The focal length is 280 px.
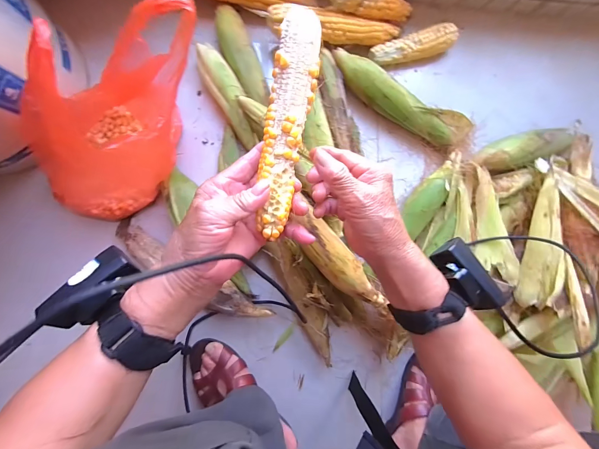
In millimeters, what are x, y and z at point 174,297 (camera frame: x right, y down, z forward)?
(-102, 59, 234)

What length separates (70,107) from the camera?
0.966 ft

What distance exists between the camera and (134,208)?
17.39 inches

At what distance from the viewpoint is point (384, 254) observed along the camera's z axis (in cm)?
24.6

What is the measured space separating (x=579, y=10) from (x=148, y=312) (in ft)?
2.749

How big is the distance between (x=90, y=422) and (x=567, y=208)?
2.149ft

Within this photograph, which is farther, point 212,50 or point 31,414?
point 212,50

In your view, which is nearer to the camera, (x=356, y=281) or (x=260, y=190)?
(x=260, y=190)

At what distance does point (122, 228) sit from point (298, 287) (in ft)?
0.959

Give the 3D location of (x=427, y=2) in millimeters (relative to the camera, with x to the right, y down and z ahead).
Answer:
(230, -398, 489)

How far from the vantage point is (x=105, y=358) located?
215mm

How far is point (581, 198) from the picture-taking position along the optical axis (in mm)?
433

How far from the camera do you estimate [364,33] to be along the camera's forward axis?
1.448 ft

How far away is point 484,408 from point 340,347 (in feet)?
0.962

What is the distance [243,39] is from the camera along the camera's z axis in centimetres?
41.7

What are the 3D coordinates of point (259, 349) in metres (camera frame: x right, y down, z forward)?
(-0.067, 0.213, 0.484)

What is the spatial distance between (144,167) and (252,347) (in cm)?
32.8

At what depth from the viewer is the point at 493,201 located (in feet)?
1.497

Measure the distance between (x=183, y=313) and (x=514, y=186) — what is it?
54.9cm

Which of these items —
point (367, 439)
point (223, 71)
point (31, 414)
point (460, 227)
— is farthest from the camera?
point (460, 227)

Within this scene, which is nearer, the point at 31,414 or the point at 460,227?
the point at 31,414

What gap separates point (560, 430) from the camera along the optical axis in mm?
209

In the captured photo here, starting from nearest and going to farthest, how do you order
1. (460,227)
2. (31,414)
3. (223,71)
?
(31,414) < (223,71) < (460,227)
